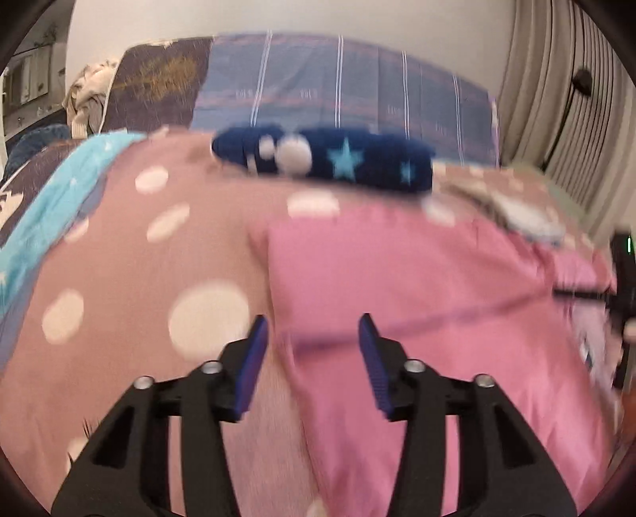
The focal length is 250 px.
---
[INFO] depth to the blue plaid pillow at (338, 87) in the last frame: 78.7 cm.
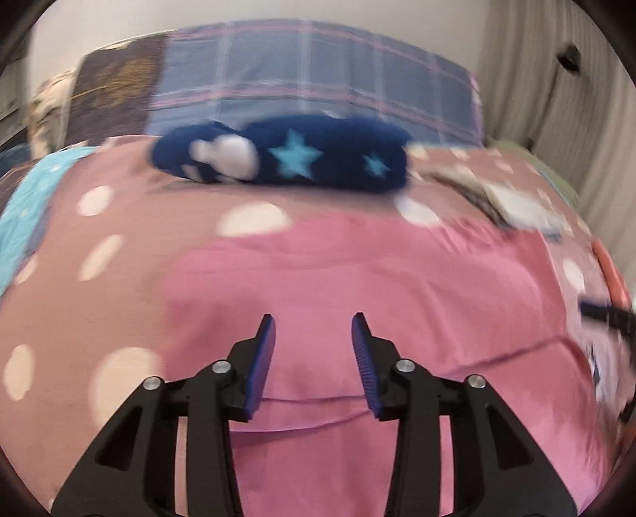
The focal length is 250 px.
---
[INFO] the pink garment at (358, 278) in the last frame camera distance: 19.9 cm.
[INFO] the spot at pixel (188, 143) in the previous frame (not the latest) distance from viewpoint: 46.4 cm.
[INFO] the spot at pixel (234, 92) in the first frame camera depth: 73.6 cm.
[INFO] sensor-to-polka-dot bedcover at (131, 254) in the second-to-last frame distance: 22.4 cm.
